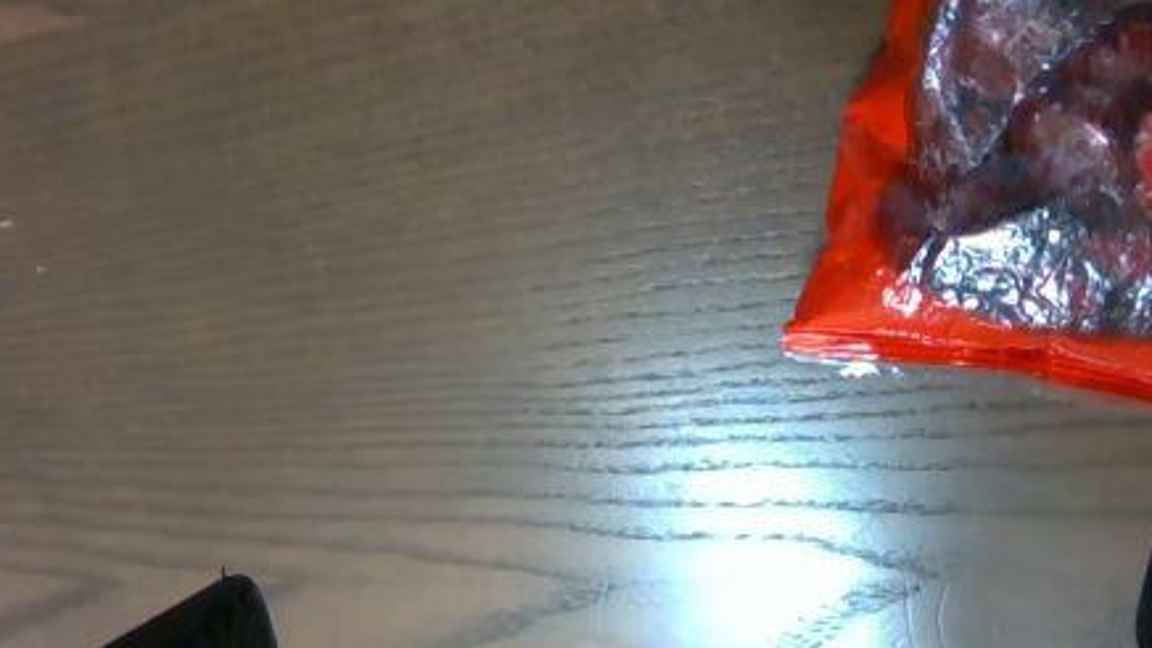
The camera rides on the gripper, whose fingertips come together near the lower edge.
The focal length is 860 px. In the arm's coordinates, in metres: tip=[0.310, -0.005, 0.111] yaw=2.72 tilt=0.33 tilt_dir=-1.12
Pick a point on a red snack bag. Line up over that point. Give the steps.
Red snack bag: at (1148, 107)
Where the gripper would land: (814, 357)
Gap right in the image ≈ 0.061 m
Gap up in the image ≈ 0.059 m
Image right, in the arm's axes = (cos(yaw), sin(yaw)) = (cos(2.72), sin(2.72)) = (-0.912, 0.409)
Image up, in the arm's axes = (-sin(yaw), cos(yaw)) = (-0.409, -0.912)
Move = gap right × image right + gap up × image up = 0.061 × (-0.912, 0.409) + 0.059 × (-0.409, -0.912) = (-0.080, -0.029) m
Goal = tip + move = (0.310, -0.005) + (-0.080, -0.029) = (0.230, -0.034) m
Length of the move = √((-0.080)² + (-0.029)²) = 0.085 m
Lined up already (within 0.02 m)? 0.085 ≥ 0.02, so no
